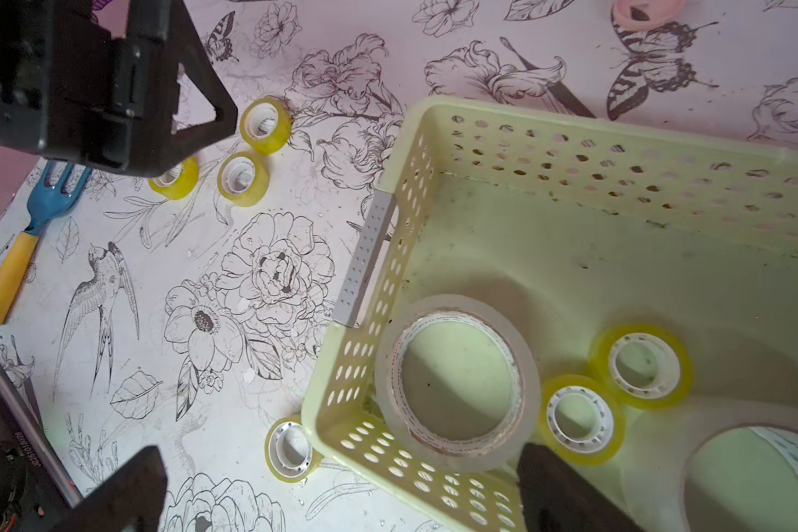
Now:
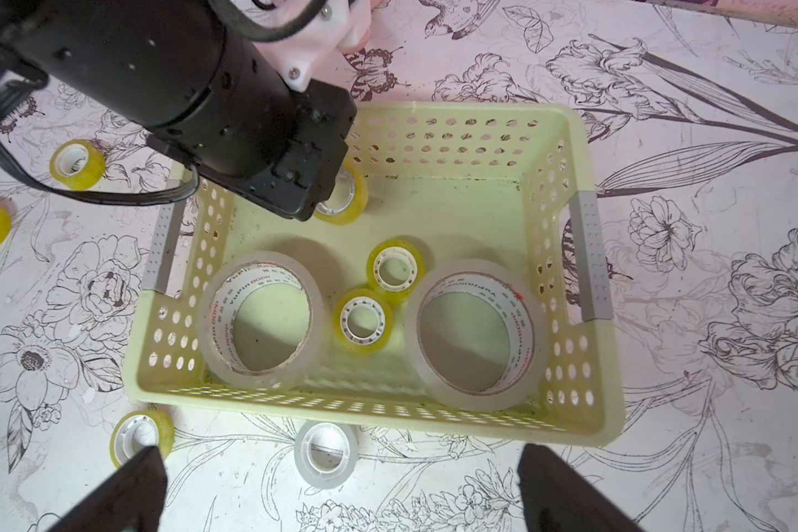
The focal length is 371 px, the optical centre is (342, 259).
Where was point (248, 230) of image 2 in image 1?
[439, 247]
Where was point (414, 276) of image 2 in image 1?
[672, 386]
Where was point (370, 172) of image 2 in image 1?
[623, 208]
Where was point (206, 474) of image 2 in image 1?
[350, 506]
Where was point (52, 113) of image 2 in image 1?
[246, 61]
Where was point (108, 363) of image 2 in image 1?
[270, 350]
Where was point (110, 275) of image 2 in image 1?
[281, 256]
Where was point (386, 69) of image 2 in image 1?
[680, 56]
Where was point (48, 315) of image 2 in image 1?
[221, 280]
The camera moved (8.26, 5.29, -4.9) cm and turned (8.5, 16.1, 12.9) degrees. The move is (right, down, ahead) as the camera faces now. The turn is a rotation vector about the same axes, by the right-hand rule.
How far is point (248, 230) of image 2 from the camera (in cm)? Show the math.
Match in image 1: (439, 247)
Lens distortion: small
With the camera's turn undone = (439, 247) rotated by (-8.5, -16.1, -12.9) degrees = (335, 292)
Disparity in x = 335 − 248 = 87 px
Pixels from centre = 335 − 342 = -7 px
Depth = (focal length × move right − pixels from centre × move ahead) / disparity = (371 × 8.26 − (-7) × (-4.9)) / 87 = (3064.46 − 34.3) / 87 = 3030.16 / 87 = 34.8 cm
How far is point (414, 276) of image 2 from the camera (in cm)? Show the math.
Match in image 1: (672, 386)
Lens distortion: small
With the camera's turn undone = (672, 386) rotated by (-8.5, -16.1, -12.9) degrees = (550, 363)
Disparity in x = 550 − 414 = 136 px
Pixels from centre = 550 − 342 = 208 px
Depth = (focal length × move right − pixels from centre × move ahead) / disparity = (371 × 8.26 − 208 × (-4.9)) / 136 = (3064.46 − (-1019.2)) / 136 = 4083.66 / 136 = 30.0 cm
